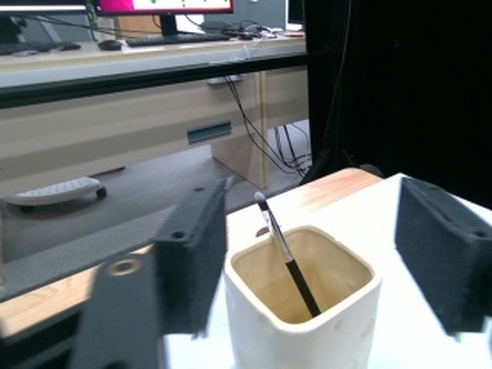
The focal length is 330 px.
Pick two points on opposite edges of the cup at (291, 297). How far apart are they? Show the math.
True size ≈ 9.2 cm
Edge pixels: (226, 297), (377, 297)
Size in pixels = 377 - 226 = 151 px
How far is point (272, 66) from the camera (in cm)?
118.3
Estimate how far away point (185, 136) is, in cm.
144.5
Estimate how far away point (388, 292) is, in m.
0.332
